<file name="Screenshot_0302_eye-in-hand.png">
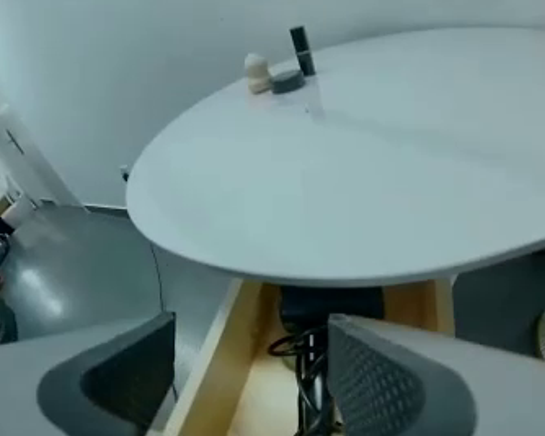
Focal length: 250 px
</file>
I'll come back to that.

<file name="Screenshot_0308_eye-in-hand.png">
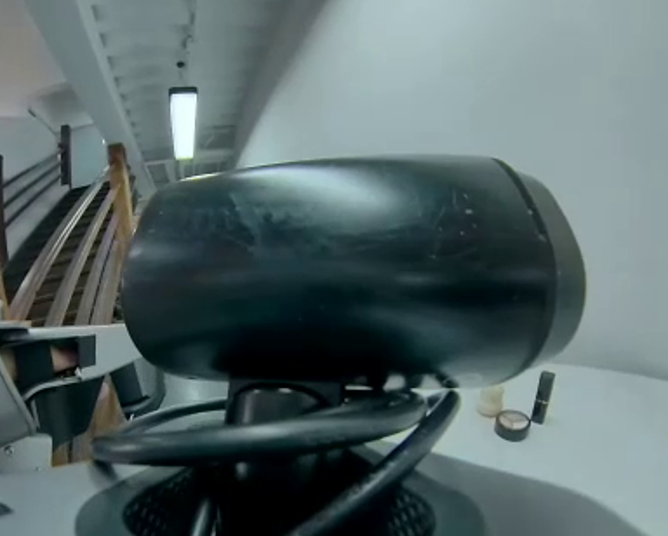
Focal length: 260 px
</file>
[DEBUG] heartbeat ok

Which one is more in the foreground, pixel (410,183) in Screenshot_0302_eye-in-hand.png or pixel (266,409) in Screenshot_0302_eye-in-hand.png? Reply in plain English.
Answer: Pixel (410,183) in Screenshot_0302_eye-in-hand.png, I think.
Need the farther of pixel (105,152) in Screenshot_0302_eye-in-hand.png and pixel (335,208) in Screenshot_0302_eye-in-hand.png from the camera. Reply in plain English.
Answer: Pixel (105,152) in Screenshot_0302_eye-in-hand.png is the farther one.
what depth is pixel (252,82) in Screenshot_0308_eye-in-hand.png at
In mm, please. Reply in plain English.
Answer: Estimated at 2033 mm.
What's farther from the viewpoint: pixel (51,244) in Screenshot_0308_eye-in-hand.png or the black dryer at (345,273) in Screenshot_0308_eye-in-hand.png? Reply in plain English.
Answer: Pixel (51,244) in Screenshot_0308_eye-in-hand.png, by depth.
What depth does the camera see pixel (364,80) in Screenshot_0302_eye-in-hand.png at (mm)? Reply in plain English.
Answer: It's 268 mm away.
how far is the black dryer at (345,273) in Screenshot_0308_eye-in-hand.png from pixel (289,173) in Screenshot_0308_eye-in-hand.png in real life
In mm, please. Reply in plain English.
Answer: Roughly 37 mm in a straight line.
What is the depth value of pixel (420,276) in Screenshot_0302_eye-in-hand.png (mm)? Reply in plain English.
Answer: I'd say 99 mm.
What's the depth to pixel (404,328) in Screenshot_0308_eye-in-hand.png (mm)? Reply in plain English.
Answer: It's roughly 75 mm from the lens.
